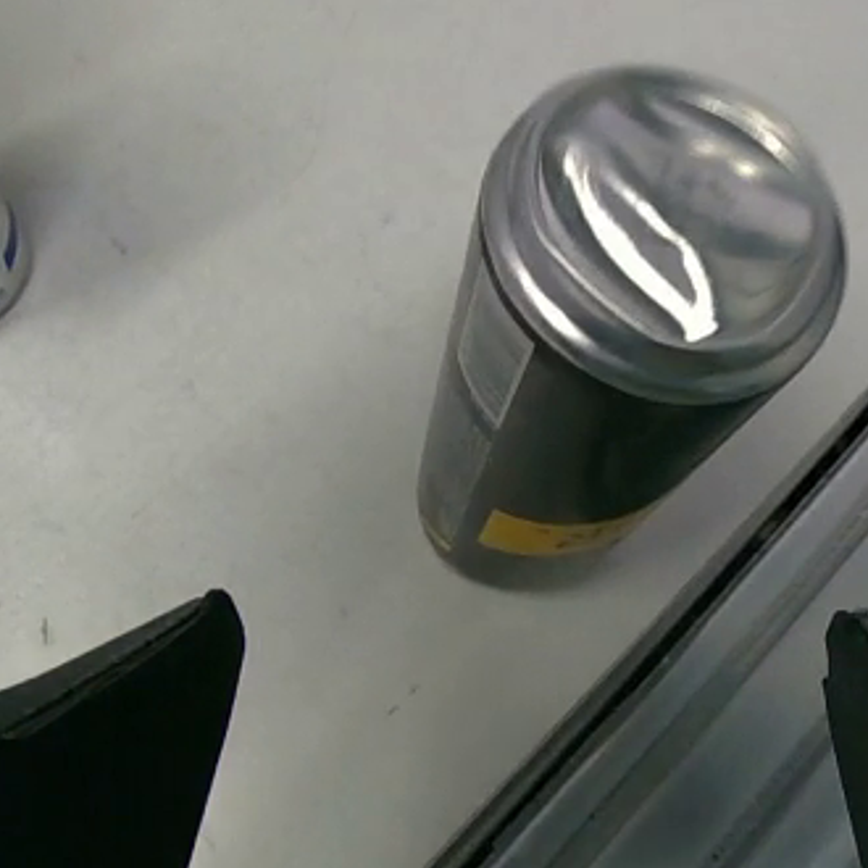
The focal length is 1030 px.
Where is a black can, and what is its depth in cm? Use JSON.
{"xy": [640, 343], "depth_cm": 14.3}
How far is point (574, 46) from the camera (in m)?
0.33
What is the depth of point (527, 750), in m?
0.27
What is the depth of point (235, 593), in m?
0.27
